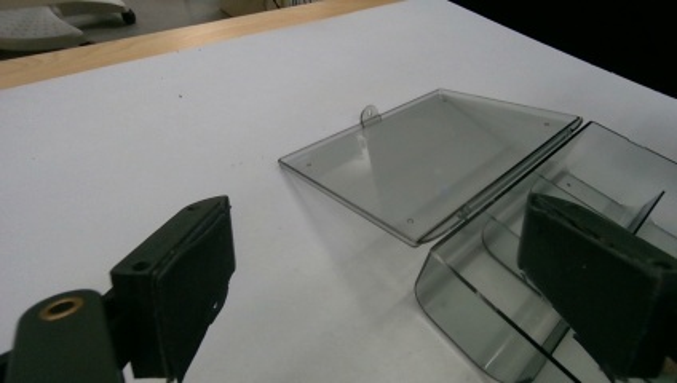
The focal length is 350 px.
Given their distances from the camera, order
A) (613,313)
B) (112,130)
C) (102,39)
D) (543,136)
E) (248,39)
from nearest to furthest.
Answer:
(613,313) < (112,130) < (543,136) < (248,39) < (102,39)

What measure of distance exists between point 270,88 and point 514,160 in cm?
21.3

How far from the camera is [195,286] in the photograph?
0.237 ft

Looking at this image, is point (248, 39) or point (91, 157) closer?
point (91, 157)

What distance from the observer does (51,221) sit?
194 mm

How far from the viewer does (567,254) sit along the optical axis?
77mm

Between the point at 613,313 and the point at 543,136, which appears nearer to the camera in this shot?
the point at 613,313

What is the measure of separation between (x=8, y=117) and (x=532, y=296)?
0.367 m

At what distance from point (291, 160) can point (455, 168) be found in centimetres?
12.2

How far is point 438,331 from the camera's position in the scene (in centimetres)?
17.3

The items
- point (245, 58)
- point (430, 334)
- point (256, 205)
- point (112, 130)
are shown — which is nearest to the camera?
point (430, 334)

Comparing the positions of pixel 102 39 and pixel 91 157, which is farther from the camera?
pixel 102 39

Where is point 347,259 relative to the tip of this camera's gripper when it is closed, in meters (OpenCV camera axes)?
(-0.005, 0.031, 0.083)

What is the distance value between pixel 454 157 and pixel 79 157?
0.265m

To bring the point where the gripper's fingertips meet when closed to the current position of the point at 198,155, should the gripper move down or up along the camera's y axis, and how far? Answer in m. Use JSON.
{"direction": "up", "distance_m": 0.033}

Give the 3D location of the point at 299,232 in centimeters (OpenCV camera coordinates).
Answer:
(-2.3, 2.4, 20.5)

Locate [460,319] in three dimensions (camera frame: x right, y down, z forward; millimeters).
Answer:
(63, 66, 177)

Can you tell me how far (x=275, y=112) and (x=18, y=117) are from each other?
0.183 m

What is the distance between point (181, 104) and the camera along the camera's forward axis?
0.279 m

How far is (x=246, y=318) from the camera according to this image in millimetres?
168

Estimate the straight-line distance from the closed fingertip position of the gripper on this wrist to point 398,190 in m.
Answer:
0.127

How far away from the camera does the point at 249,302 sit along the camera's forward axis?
0.569 ft

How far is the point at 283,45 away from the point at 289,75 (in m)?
0.062

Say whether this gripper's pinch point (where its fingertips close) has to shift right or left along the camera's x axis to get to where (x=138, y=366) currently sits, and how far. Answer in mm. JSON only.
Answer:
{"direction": "left", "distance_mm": 47}

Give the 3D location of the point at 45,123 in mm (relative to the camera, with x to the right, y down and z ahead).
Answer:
(-211, -49, 247)

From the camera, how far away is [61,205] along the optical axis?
20.1 cm

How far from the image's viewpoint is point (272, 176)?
234 mm
